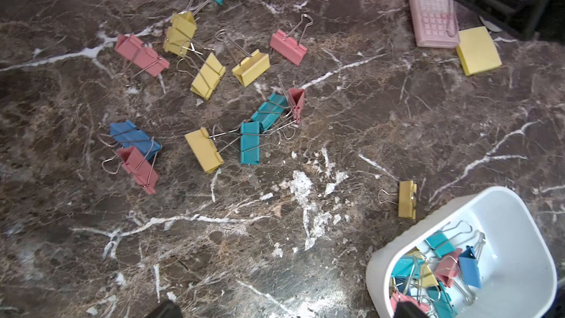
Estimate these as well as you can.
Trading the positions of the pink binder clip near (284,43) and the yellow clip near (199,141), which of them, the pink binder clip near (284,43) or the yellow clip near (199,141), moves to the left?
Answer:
The pink binder clip.
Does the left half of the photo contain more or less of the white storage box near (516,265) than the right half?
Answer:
Less.
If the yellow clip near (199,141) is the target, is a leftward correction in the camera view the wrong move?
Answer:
No.
